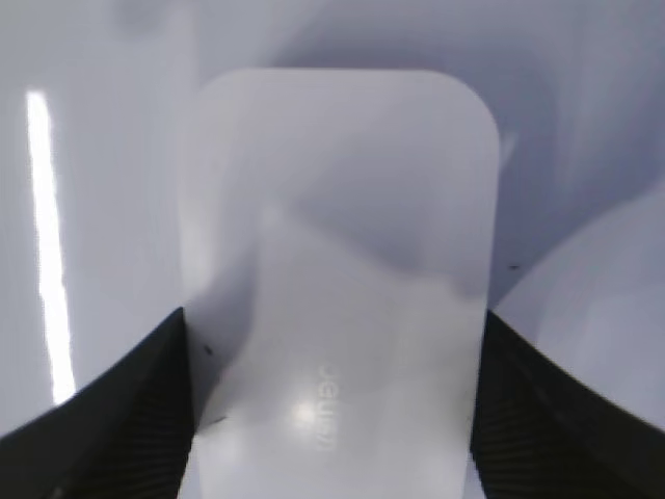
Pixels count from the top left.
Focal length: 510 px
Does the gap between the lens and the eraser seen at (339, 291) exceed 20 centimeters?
no
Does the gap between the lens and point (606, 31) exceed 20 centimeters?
no
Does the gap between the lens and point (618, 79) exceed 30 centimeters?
no
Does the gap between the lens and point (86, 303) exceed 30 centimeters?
no
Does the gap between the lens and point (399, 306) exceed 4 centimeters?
yes
